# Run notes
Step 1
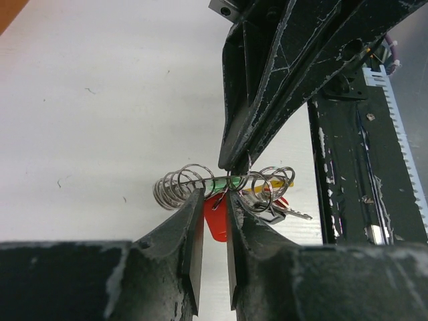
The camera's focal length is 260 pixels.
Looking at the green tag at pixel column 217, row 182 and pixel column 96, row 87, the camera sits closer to the green tag at pixel column 217, row 182.
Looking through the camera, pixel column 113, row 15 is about seventeen inches away.
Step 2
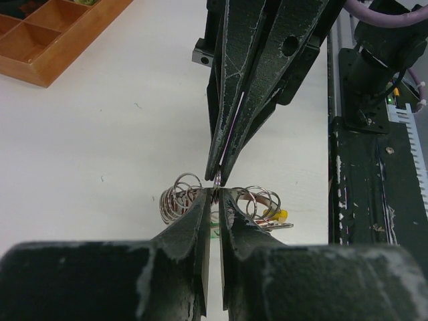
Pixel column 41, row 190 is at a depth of thirteen inches.
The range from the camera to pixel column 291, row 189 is fourteen inches.
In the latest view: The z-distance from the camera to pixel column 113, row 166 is fourteen inches.
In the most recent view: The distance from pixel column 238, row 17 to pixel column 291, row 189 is eleven inches.
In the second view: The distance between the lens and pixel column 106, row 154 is fifteen inches.
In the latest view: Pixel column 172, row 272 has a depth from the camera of two inches.
